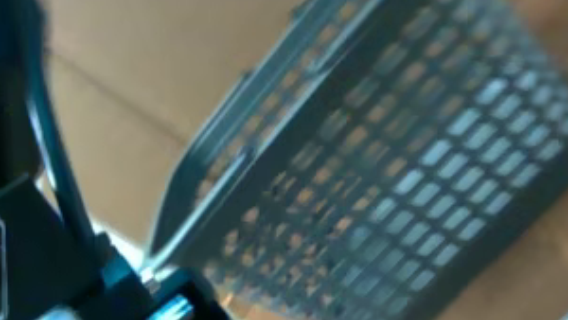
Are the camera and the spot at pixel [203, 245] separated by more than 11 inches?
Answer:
yes
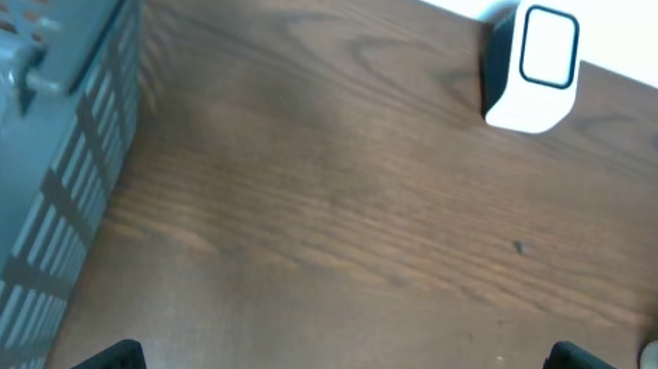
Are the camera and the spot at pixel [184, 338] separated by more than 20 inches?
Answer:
no
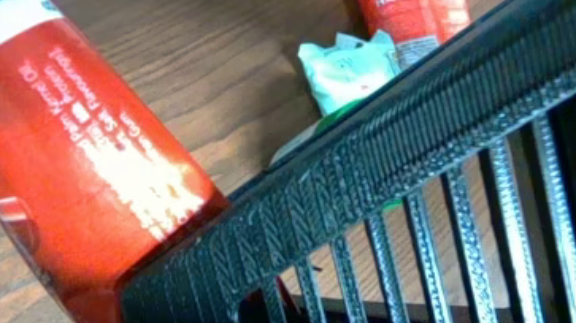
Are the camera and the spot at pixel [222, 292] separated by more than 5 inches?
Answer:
no
